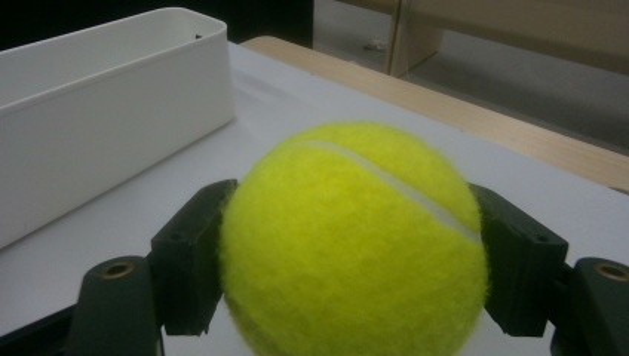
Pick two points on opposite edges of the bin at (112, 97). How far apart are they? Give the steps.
True size ≈ 13.7 cm
Opposite edges: (84, 30), (125, 179)
Apparent size = √((125 − 84)² + (179 − 30)²) = 155 px
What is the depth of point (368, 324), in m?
0.062
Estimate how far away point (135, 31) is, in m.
0.308
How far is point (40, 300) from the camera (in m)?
0.205
